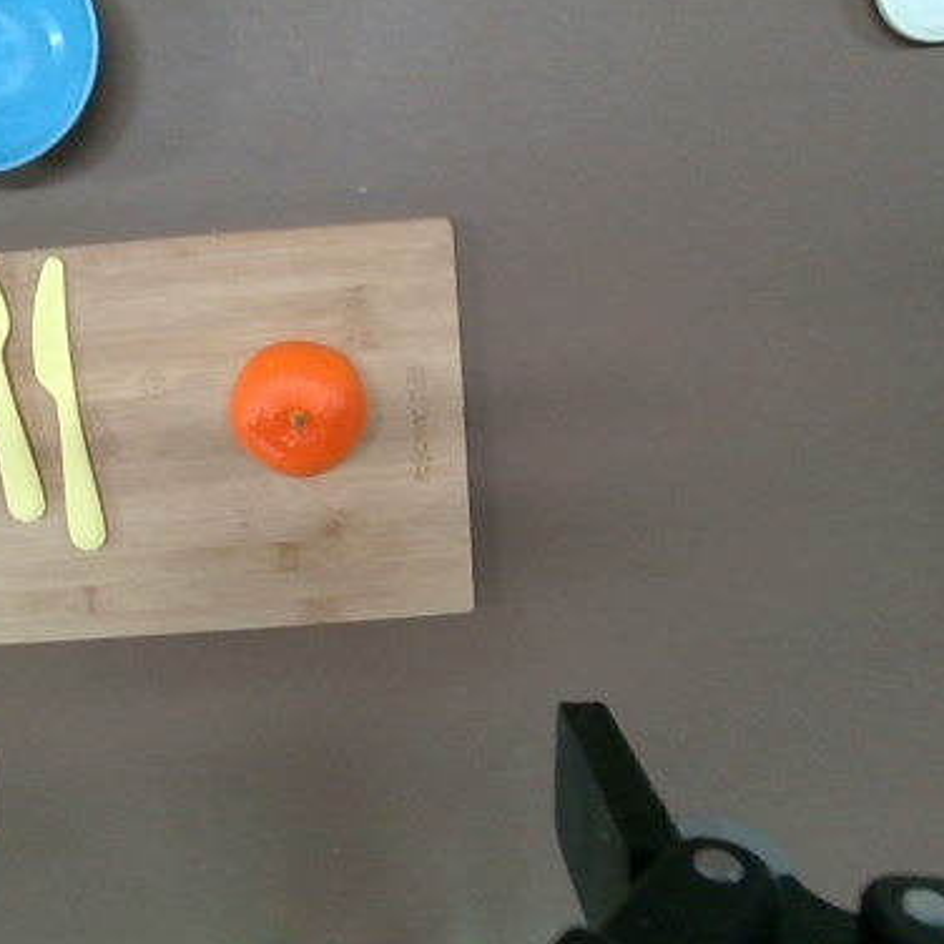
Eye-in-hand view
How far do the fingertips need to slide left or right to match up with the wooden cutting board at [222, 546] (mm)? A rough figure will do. 58 to the left
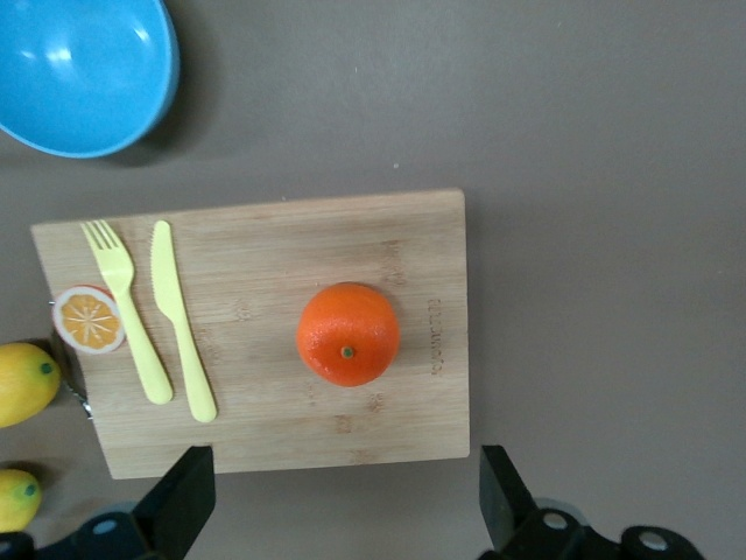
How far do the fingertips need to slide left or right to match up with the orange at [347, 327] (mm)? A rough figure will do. 10 to the left
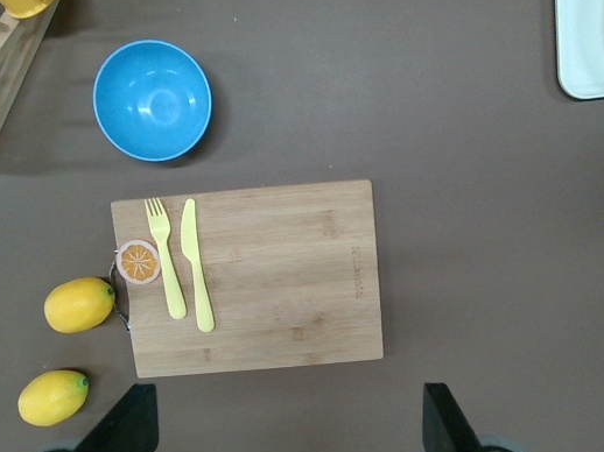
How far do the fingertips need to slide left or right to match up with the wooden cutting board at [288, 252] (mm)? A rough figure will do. 30 to the left
